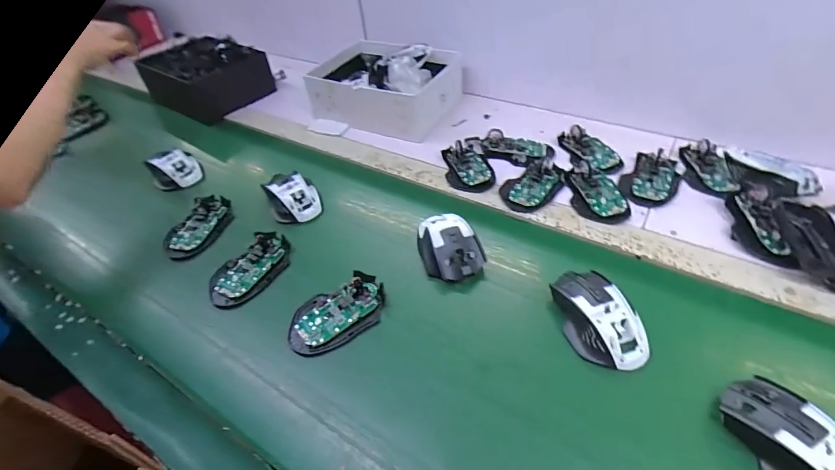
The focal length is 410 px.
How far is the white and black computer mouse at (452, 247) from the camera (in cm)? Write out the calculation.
Edges: (417, 249), (484, 250)
Physical span ≈ 8.3 cm
Span in the image = √((484 − 417)² + (250 − 249)²) = 67 px
Depth = focal length × physical span / span in the image = 410 × 8.3 / 67 = 50.8 cm
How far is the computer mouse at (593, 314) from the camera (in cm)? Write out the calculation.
Edges: (565, 271), (635, 369)
Physical span ≈ 12.6 cm
Span in the image = √((635 − 565)² + (369 − 271)²) = 120 px
Depth = focal length × physical span / span in the image = 410 × 12.6 / 120 = 43.0 cm
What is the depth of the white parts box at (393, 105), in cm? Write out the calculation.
Edges: (303, 78), (461, 97)
Physical span ≈ 30.2 cm
Span in the image = √((461 − 303)² + (97 − 78)²) = 159 px
Depth = focal length × physical span / span in the image = 410 × 30.2 / 159 = 77.9 cm
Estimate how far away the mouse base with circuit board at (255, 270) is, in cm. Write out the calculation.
Edges: (213, 305), (284, 236)
Physical span ≈ 12.5 cm
Span in the image = √((284 − 213)² + (305 − 236)²) = 99 px
Depth = focal length × physical span / span in the image = 410 × 12.5 / 99 = 51.8 cm
